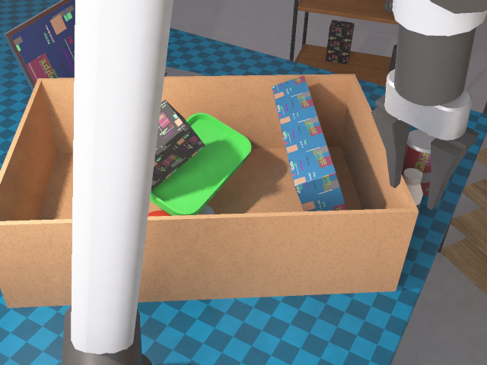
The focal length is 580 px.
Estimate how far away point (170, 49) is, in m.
1.556
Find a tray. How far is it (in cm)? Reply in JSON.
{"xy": [202, 168], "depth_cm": 100.7}
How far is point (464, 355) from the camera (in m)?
1.767
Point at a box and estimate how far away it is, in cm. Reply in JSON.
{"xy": [307, 148], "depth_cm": 90.9}
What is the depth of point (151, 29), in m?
0.421
